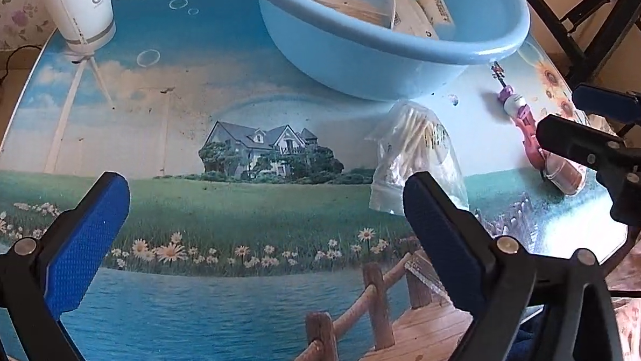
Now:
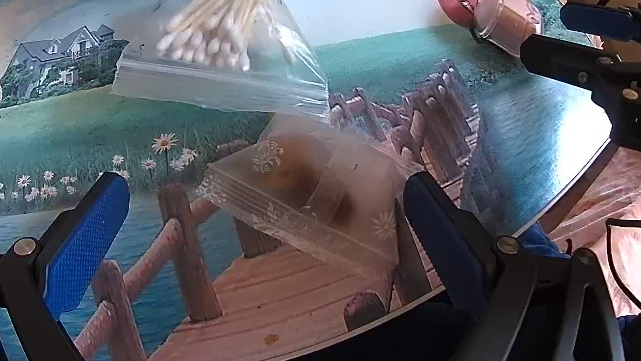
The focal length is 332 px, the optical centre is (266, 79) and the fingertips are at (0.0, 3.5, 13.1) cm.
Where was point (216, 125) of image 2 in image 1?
[400, 225]
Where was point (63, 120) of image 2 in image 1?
[281, 206]
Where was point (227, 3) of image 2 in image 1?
[429, 151]
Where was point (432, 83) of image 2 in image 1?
[515, 208]
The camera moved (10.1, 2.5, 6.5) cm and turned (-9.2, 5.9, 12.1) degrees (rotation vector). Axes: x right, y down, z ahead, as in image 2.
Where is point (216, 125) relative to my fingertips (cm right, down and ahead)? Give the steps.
Same point in image 1: (400, 225)
Lens distortion: too large to triangulate
Depth by eye ≈ 13.8 cm
Right of the camera = (x − centre x) × depth ÷ focal length = (216 − 266) × 13.8 ÷ 332 = -2.1 cm
Down from the camera = (y − centre y) × depth ÷ focal length = (125 − 79) × 13.8 ÷ 332 = 1.9 cm
From the fingertips = (right, down, depth) − fingertips = (-2.1, 1.9, 13.8) − (0.0, 3.5, 13.1) = (-2.1, -1.6, 0.7) cm
Between the fingers? maybe
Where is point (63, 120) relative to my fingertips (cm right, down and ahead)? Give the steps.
Same point in image 1: (281, 206)
Lens distortion: too large to triangulate
Depth by eye ≈ 13.9 cm
Right of the camera ≈ -9.9 cm
Down from the camera ≈ 2.0 cm
From the fingertips = (right, down, depth) − fingertips = (-9.9, 2.0, 13.9) − (0.0, 3.5, 13.1) = (-9.9, -1.5, 0.8) cm
Between the fingers? no
